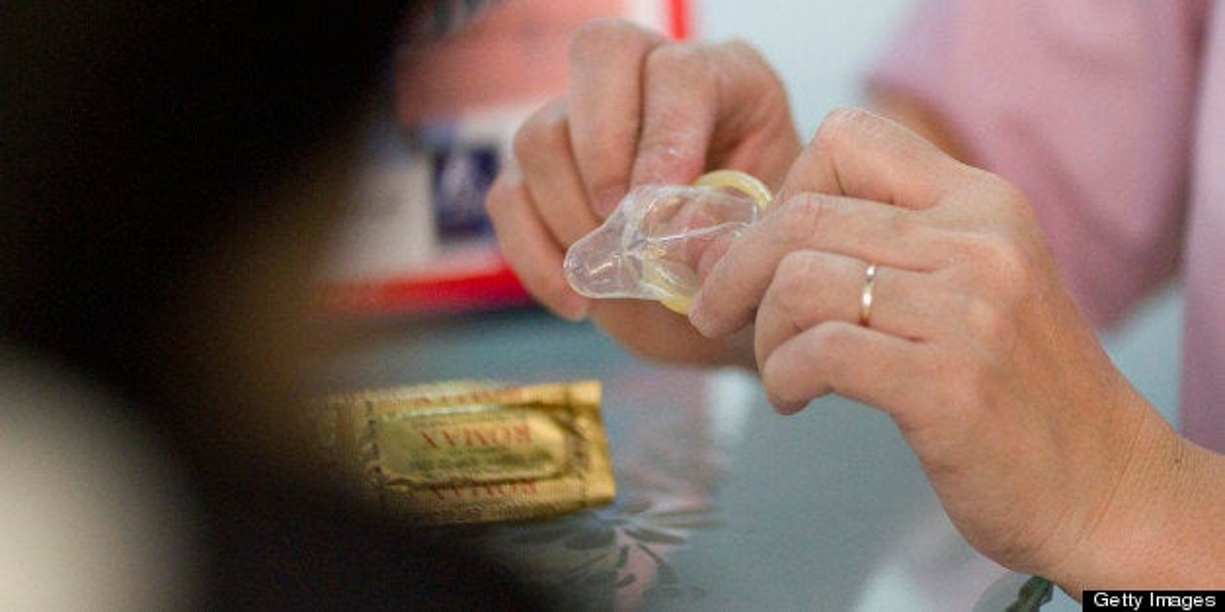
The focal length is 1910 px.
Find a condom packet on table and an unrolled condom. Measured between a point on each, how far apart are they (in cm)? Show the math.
Condom packet on table: pixel (473, 451), depth ≈ 50.7 cm
Unrolled condom: pixel (666, 238), depth ≈ 48.9 cm
Difference across the image ≈ 7.5 cm
Depth difference = 50.7 − 48.9 = 1.8 cm
Straight-line distance = √(difference across the image² + depth difference²) = √(7.5² + 1.8²) = 7.7 cm
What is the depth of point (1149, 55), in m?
0.640
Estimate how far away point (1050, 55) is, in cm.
65.1
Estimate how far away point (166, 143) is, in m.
0.450
